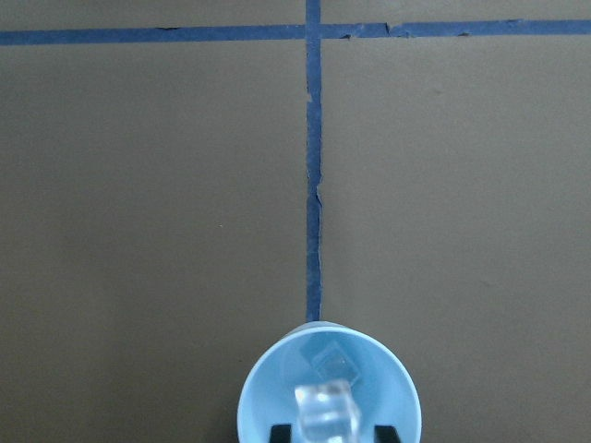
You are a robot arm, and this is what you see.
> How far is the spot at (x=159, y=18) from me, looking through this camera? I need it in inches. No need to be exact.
That's 11in.
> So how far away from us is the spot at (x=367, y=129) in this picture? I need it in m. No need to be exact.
It's about 0.27m away.
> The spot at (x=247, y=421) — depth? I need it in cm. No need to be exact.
I'd say 19cm.
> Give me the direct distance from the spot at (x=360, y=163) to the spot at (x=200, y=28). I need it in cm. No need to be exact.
14cm or so.
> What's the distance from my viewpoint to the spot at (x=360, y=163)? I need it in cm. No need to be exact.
The spot at (x=360, y=163) sits about 27cm away.
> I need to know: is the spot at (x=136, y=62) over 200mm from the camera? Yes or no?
Yes
